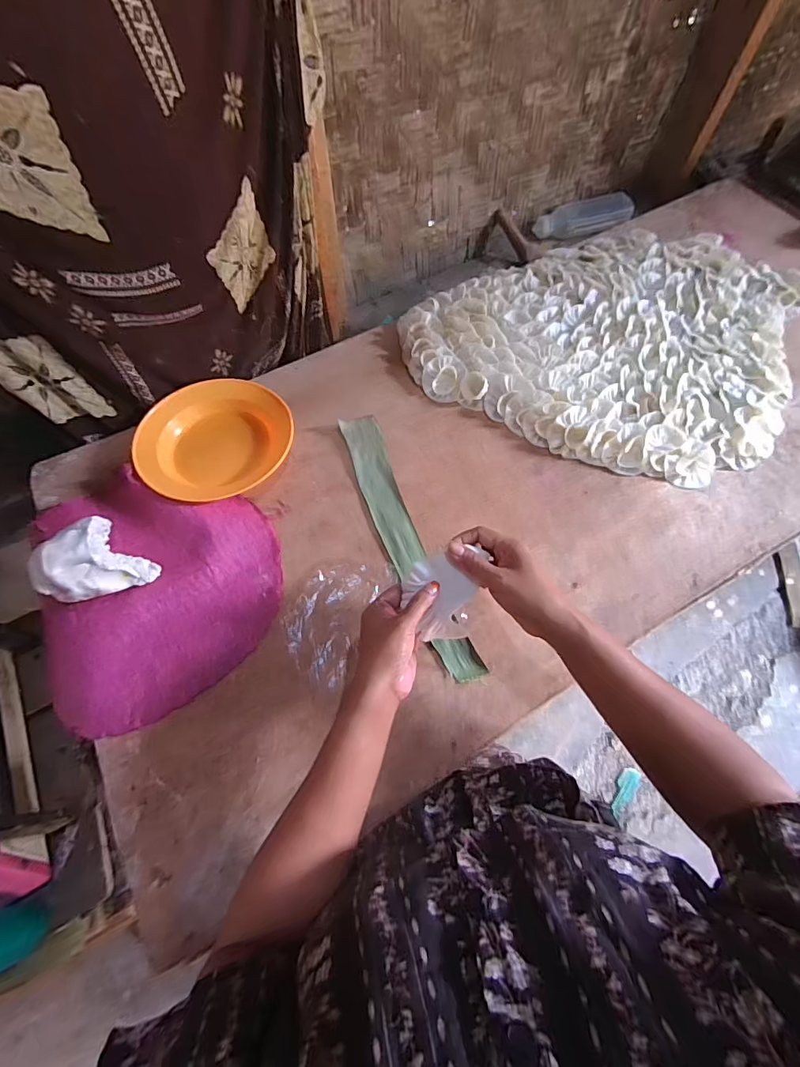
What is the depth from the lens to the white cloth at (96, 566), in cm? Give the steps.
Opposite edges: (38, 594), (156, 563)
Actual span across the line of sight ≈ 14.8 cm
Apparent span = √((156 - 38)² + (594 - 563)²) = 122 px
Focal length ≈ 450 px
Distance = focal length × actual span / apparent span = 450 × 14.8 / 122 = 54.6 cm
